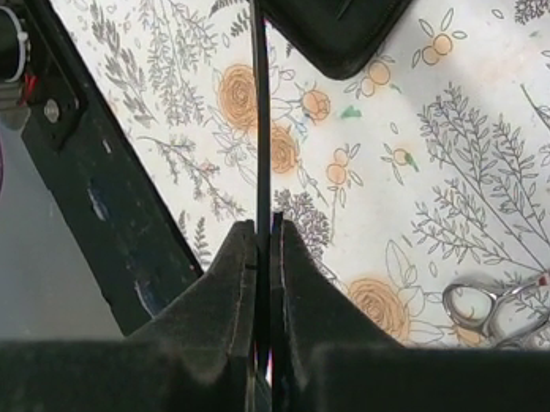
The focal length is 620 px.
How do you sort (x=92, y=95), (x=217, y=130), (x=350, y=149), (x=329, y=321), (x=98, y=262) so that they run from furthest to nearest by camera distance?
(x=98, y=262), (x=92, y=95), (x=217, y=130), (x=350, y=149), (x=329, y=321)

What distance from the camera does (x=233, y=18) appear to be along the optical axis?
1.190ft

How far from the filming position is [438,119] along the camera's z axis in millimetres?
289

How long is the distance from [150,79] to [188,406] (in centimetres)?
40.6

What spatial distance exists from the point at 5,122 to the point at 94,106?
0.160 metres

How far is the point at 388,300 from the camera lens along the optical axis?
332 millimetres

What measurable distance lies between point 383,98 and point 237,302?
0.231m

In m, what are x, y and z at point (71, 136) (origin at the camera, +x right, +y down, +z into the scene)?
(-0.171, -0.059, 0.518)

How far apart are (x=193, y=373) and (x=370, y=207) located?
0.953 feet

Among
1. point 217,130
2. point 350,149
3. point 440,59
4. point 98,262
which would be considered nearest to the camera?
point 440,59

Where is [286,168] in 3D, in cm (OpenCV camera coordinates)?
(0.7, -2.2, 36.0)

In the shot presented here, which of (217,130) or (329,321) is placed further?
(217,130)

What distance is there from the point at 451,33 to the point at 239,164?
0.521ft

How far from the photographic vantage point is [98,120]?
48.9 centimetres

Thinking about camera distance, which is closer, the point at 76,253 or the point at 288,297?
the point at 288,297

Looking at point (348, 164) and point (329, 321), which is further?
point (348, 164)

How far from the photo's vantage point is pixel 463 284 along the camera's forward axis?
0.299 meters

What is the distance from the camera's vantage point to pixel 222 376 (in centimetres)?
4.3

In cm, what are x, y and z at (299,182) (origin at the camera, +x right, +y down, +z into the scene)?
(1.4, -1.4, 35.6)

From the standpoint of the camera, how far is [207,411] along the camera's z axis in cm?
4.7

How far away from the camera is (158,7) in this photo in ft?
1.332

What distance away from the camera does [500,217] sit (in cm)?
28.0
